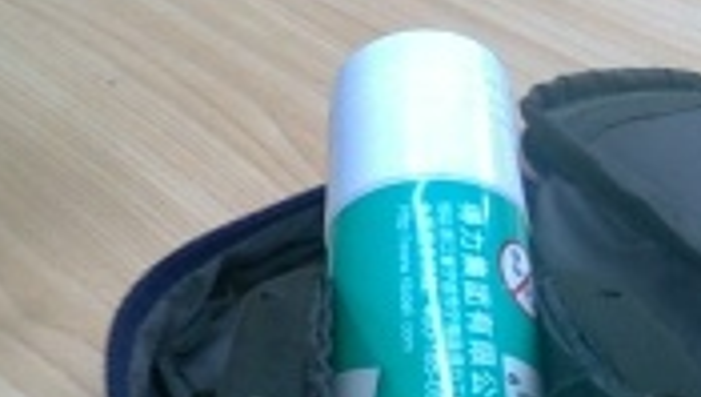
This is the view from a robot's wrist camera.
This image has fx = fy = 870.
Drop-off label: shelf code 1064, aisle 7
Q1. State how much farther from the camera pixel (22, 106) is than the glue stick seen at (426, 310). Answer in inches. No need to be exact.
A1. 9 in.

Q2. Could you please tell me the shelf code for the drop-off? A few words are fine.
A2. Shelf code 1064

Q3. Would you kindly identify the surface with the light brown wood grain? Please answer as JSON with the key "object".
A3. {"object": "desk or tabletop"}

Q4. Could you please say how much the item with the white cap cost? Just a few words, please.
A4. Can't tell from the photo.

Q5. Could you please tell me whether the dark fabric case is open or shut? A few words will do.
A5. It is open.

